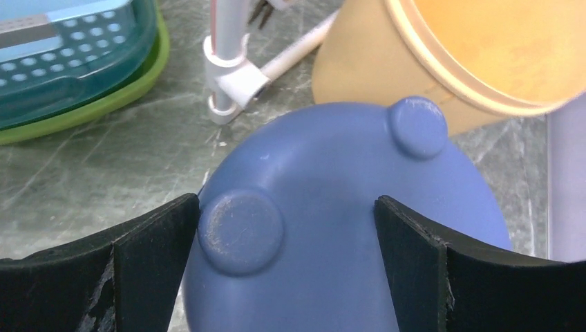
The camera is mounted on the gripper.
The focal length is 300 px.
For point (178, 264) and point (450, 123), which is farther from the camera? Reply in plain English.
The more distant is point (450, 123).
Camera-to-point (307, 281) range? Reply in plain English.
I'd estimate 0.134m.
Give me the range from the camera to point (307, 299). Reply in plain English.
I'd say 0.133m.
